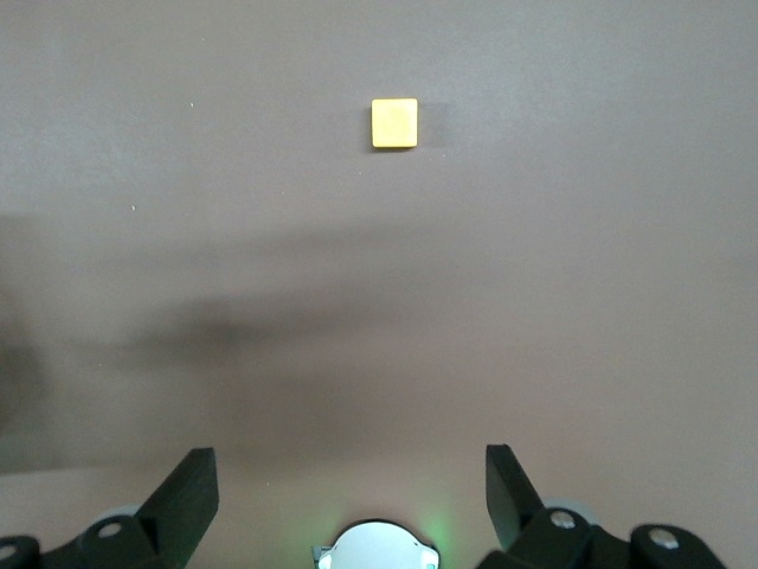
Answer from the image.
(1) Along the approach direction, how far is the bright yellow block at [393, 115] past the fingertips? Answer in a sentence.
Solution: For the fingertips to be even with the bright yellow block at [393, 115], the arm must advance 36.9 centimetres.
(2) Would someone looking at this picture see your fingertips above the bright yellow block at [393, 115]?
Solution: No.
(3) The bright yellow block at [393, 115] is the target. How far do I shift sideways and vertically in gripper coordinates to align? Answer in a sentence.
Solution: In gripper coordinates, pointing the fingers straight at the bright yellow block at [393, 115] calls for a shift of 2.7 centimetres to the right and 20.7 centimetres up.
